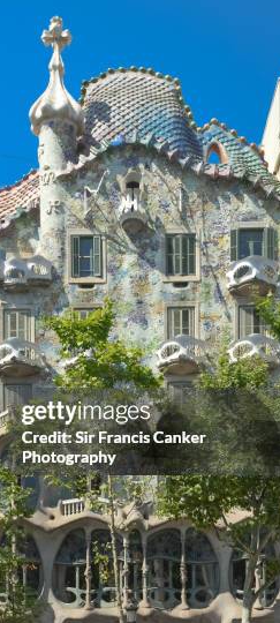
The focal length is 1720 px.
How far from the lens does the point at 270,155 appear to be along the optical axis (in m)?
76.1

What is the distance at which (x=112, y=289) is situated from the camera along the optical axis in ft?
222

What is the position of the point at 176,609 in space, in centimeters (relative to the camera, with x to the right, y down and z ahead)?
(135, 1089, 6296)

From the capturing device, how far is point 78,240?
224 ft

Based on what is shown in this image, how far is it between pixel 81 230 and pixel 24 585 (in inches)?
573

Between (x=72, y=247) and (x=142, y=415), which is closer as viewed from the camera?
(x=142, y=415)

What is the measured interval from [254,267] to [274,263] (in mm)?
1107

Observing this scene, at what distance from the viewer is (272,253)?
222 feet

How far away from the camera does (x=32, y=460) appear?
5908 centimetres

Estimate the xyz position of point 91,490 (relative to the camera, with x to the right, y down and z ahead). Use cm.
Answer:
(-166, 616, 5921)

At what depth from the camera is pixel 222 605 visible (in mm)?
62833

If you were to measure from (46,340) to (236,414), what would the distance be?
51.1ft

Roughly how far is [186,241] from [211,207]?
1.76m

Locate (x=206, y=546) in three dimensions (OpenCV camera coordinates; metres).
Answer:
(2.49, 8.75, 64.24)

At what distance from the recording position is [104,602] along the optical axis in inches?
2487

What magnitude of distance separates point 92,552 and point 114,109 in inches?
749

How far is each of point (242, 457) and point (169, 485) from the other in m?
3.20

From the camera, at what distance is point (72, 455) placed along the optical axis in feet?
188

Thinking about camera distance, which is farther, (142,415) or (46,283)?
(46,283)

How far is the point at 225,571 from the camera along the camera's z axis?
208 feet
